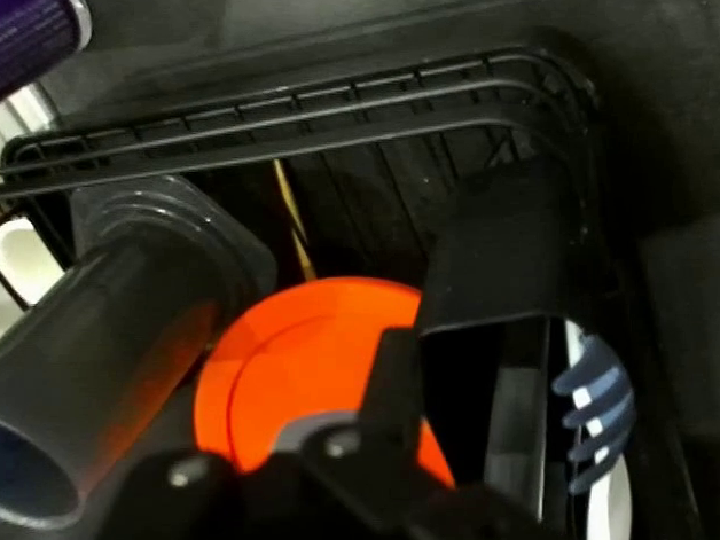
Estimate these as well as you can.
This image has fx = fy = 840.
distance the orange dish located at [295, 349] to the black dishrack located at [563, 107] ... 161 mm
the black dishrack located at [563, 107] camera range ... 282 mm
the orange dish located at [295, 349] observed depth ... 374 mm
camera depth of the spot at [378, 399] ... 129 mm
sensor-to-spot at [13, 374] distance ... 311 mm
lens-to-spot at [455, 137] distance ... 345 mm
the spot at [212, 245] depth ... 373 mm
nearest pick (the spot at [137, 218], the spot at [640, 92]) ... the spot at [640, 92]
